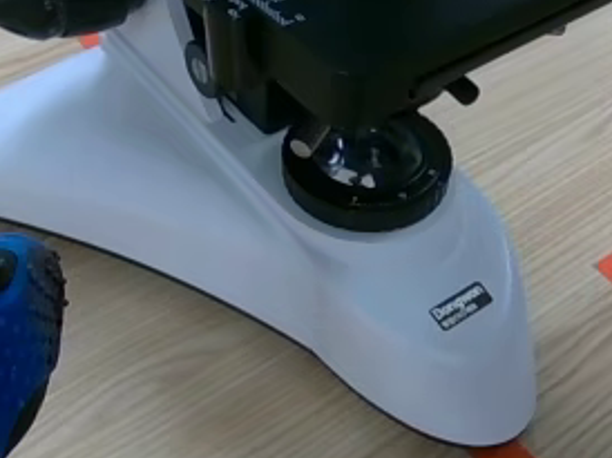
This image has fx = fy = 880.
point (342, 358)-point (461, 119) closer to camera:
point (342, 358)
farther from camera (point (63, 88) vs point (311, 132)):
point (63, 88)
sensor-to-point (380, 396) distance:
32.7 cm
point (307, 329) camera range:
34.4 cm
